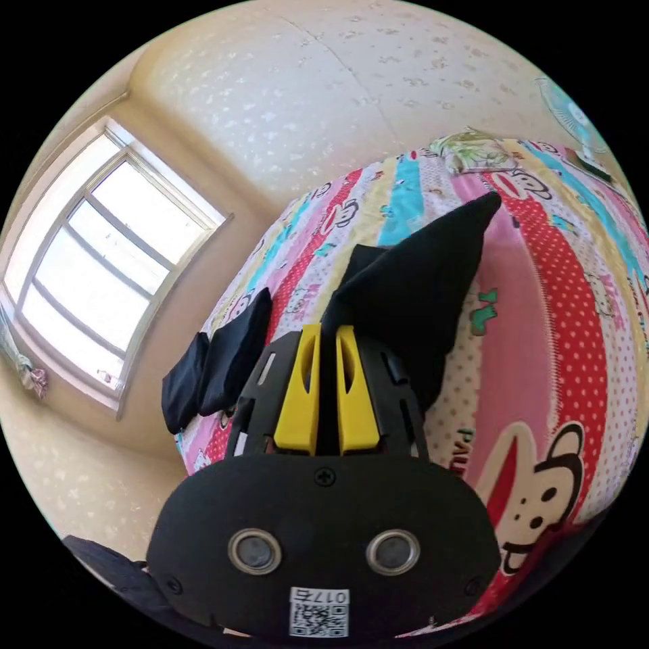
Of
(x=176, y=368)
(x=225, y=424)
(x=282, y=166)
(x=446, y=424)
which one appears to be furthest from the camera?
(x=282, y=166)

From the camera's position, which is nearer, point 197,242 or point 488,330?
point 488,330

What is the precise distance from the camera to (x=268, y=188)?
4.026ft

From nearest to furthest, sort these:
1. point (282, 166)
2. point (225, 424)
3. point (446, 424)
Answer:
point (446, 424), point (225, 424), point (282, 166)

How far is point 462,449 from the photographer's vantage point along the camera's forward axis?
16.7cm

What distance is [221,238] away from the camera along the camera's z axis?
130.0cm

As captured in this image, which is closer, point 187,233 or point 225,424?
point 225,424

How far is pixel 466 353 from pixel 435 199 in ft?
1.515

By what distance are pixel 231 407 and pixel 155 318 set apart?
46.24 inches

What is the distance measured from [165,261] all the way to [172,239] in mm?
223

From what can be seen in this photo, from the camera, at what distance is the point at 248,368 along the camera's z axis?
434mm

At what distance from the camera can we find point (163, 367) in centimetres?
108.8

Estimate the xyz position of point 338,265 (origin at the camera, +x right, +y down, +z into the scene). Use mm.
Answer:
(32, -175, 478)

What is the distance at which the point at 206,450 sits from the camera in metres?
0.417

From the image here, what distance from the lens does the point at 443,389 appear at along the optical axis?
0.707ft

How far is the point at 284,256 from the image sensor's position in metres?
0.755

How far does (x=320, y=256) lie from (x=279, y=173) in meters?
1.121

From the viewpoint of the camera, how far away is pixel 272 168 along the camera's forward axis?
3.463ft

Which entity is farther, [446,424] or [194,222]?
[194,222]

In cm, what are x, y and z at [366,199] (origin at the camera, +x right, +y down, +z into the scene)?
(15.1, -50.3, 60.7)

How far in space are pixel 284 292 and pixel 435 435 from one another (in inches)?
20.58

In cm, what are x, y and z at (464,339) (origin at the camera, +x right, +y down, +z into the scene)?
(19.7, 1.0, 22.8)

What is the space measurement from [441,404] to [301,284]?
0.450m
